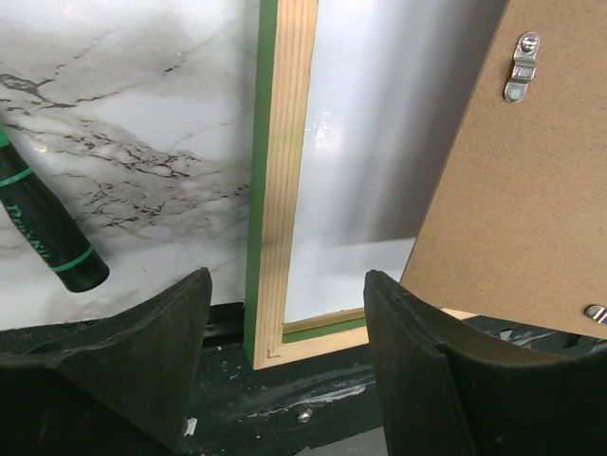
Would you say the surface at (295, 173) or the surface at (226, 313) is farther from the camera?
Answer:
surface at (226, 313)
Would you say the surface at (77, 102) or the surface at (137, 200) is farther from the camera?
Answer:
surface at (137, 200)
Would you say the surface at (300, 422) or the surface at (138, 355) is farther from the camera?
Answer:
surface at (300, 422)
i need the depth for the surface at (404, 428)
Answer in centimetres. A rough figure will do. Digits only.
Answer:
9
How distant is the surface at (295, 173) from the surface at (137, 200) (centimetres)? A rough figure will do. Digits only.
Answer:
7
